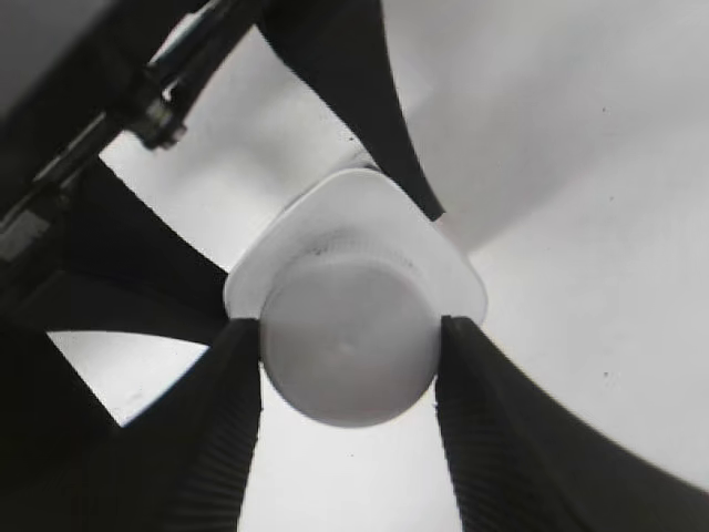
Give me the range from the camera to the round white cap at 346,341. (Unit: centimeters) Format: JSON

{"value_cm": 11.6}

